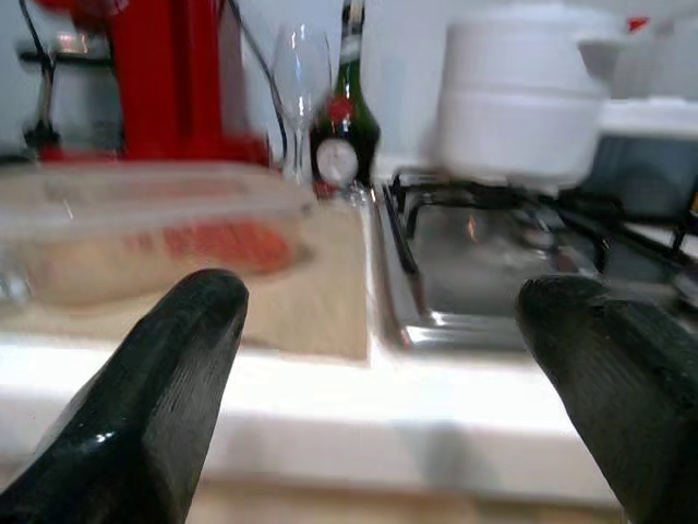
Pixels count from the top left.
Q1. Let me check the distance from pixel x=199, y=299 to pixel x=303, y=305. (in millimeters) Digits only.
A1. 177

Q2. Does the gap between the lens and pixel x=199, y=299 exceed 170 mm? (Y/N)
A2. N

Q3. What distance separates pixel x=329, y=419 from the camera? (in millimeters) Digits only.
A3. 178

Q4. Range to pixel x=501, y=106? (in millimeters) Digits only.
A4. 459

Q5. dist pixel x=458, y=393 to pixel x=458, y=452? (in millimeters) Digits only.
A5. 24

Q6. Tell me: pixel x=458, y=393 or pixel x=560, y=32, which is nearer the camera?
A6. pixel x=458, y=393

